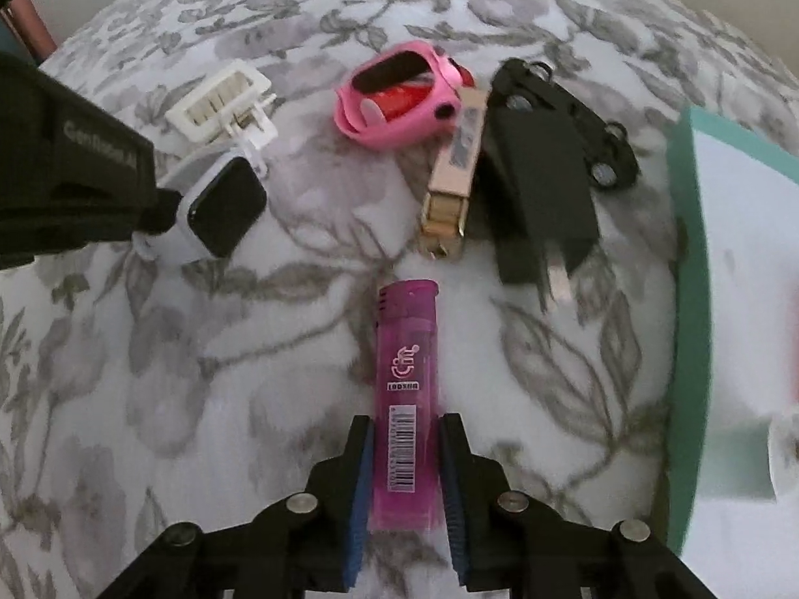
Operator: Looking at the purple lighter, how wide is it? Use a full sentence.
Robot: For the purple lighter, the width is 0.019 m.
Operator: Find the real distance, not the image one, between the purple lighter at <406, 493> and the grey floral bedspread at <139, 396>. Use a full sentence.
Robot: The direct distance between the purple lighter at <406, 493> and the grey floral bedspread at <139, 396> works out to 0.116 m.
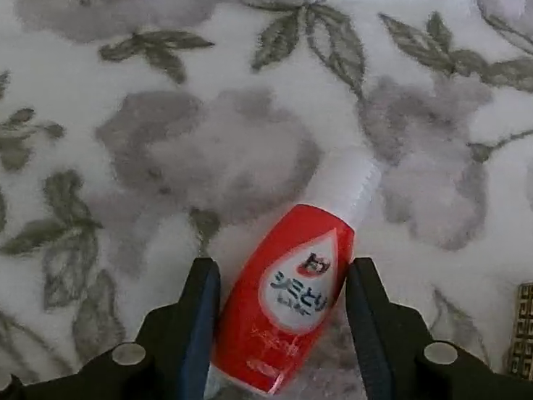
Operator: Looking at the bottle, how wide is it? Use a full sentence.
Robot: For the bottle, the width is 0.025 m.
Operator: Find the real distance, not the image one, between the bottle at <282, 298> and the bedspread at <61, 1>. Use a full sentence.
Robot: The direct distance between the bottle at <282, 298> and the bedspread at <61, 1> works out to 0.121 m.
